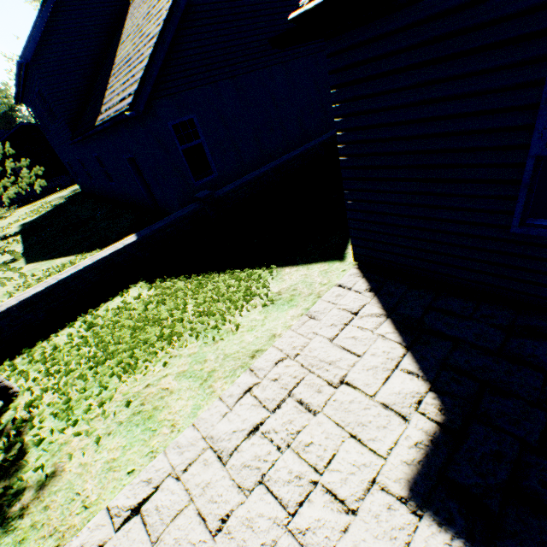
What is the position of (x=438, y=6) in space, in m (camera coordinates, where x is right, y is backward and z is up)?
(1.45, -2.40, 2.35)

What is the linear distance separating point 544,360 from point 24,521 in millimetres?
5602

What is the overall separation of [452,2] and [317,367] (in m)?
3.76

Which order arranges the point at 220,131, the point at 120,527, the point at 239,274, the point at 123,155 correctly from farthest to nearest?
the point at 123,155 → the point at 220,131 → the point at 239,274 → the point at 120,527

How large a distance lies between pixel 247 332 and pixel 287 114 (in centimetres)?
1058

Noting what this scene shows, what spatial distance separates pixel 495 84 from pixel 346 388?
3.25 m

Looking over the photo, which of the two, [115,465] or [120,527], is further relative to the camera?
[115,465]

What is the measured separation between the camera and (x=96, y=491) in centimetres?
291

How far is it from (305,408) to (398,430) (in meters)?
0.94

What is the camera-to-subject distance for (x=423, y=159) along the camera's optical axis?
3.18 metres

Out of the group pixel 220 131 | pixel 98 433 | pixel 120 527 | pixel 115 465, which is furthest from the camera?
pixel 220 131

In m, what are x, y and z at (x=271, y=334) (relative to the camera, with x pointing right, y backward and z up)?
(-0.03, -4.05, -0.91)

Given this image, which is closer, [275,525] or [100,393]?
[275,525]

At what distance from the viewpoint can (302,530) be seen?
2.22 meters

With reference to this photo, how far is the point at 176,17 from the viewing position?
25.0 feet

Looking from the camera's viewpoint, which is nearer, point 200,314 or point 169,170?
point 200,314

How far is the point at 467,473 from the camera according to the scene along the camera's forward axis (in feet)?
7.30

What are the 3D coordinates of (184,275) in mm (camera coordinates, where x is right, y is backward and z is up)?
(-1995, -6109, -48)

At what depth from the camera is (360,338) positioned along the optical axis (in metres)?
3.56

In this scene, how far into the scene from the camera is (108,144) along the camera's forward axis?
445 inches

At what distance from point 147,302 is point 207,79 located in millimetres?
7751

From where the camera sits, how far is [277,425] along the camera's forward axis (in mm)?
2953

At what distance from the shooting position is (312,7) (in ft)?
9.41
